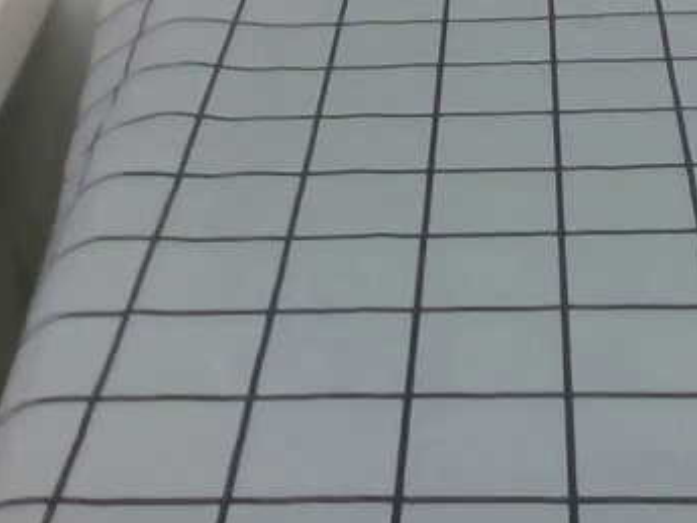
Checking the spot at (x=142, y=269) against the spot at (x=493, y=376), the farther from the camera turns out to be the spot at (x=142, y=269).
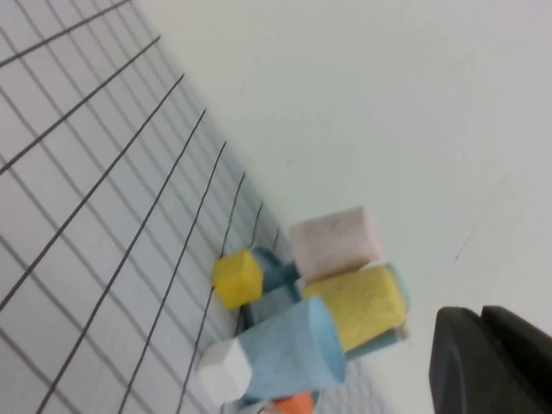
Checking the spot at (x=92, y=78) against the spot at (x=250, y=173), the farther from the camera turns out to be the spot at (x=250, y=173).
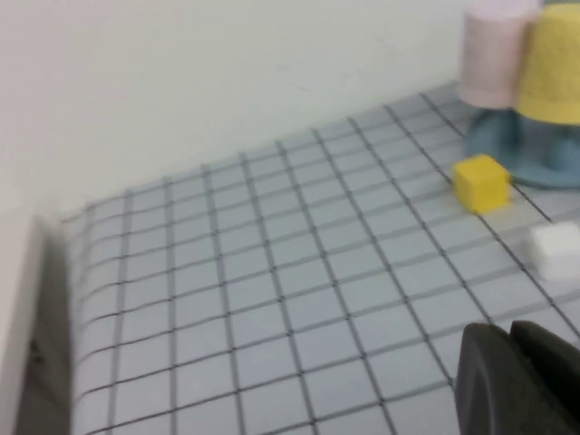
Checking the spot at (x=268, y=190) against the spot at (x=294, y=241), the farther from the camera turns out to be the spot at (x=268, y=190).
